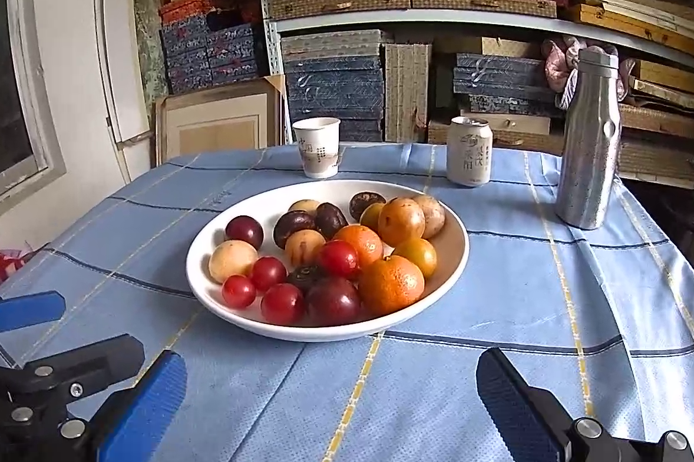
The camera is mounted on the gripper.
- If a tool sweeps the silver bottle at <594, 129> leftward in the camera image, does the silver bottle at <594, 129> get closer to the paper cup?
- Yes
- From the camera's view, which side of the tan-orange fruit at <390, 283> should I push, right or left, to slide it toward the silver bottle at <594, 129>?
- Left
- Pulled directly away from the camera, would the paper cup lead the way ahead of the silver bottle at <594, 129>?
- Yes
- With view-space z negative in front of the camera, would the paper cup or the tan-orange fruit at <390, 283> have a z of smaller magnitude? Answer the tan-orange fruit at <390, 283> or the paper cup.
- The tan-orange fruit
